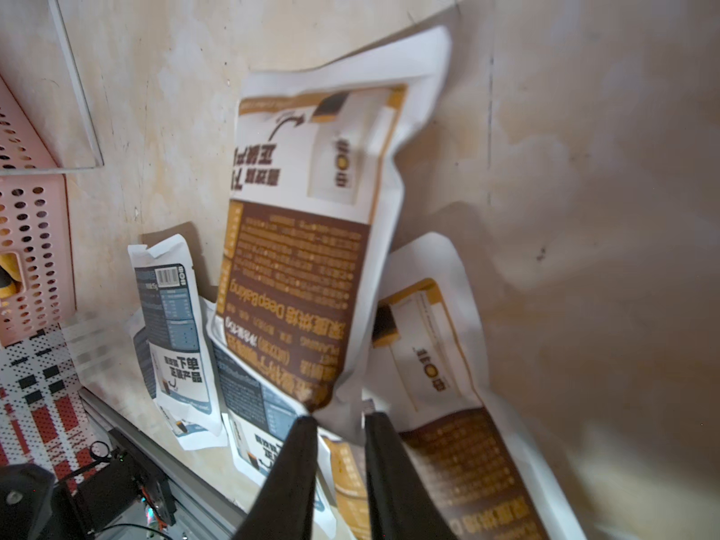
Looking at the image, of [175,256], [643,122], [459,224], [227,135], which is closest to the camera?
[643,122]

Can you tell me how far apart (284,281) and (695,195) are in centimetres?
10.2

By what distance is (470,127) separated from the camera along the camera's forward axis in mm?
88

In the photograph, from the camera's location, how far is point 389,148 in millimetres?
83

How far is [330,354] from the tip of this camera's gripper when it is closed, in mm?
26

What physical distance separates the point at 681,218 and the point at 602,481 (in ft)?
0.243

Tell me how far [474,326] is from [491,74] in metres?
0.068

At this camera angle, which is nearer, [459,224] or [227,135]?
[459,224]

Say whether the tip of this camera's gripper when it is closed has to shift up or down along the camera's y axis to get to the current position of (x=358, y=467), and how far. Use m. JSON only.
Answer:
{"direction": "down", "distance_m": 0.019}

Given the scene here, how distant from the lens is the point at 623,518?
9.7 centimetres

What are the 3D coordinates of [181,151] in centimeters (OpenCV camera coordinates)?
(-10.7, -6.6, 17.2)

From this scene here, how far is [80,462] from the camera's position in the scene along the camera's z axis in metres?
0.595

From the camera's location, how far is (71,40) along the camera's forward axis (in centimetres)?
21.5

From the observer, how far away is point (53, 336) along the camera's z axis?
565mm

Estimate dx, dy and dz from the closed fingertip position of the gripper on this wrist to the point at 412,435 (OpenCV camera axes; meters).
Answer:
(0.024, 0.001, 0.005)

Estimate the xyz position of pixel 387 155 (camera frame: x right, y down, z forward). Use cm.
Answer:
(0.7, -2.9, 8.3)

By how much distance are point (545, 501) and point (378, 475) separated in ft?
0.184

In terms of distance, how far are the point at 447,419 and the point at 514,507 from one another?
1.16 inches

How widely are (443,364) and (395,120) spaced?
0.070 metres

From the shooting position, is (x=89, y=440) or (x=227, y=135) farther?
(x=89, y=440)

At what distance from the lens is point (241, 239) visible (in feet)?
0.355

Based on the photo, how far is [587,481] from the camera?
100 millimetres

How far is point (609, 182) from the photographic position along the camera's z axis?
7.7 cm

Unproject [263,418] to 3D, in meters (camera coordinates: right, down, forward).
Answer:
(-0.055, 0.079, 0.170)

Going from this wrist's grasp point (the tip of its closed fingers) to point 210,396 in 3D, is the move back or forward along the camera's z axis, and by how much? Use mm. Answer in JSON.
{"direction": "forward", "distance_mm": 100}

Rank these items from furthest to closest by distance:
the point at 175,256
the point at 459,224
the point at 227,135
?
the point at 175,256, the point at 227,135, the point at 459,224
